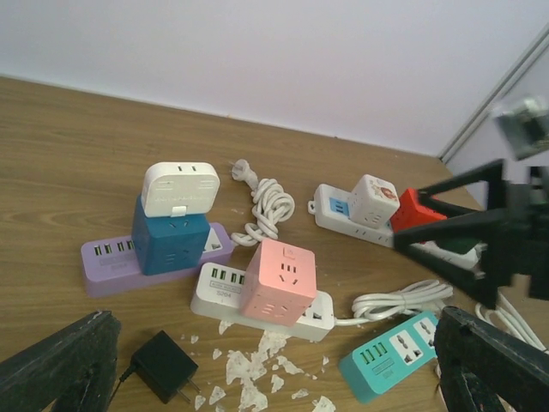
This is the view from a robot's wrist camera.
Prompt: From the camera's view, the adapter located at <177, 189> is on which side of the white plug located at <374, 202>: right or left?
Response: left

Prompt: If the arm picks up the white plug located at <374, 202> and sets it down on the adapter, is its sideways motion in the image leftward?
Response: yes

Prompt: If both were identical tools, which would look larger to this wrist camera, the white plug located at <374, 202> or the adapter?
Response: the adapter

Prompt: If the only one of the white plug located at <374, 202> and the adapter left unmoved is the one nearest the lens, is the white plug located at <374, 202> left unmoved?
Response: no

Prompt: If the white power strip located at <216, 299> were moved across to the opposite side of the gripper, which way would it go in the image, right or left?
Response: right

